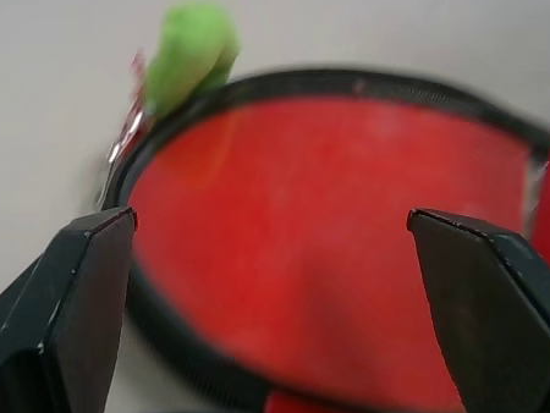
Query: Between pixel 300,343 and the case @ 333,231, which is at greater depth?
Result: case @ 333,231
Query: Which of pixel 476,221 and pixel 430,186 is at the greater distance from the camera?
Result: pixel 430,186
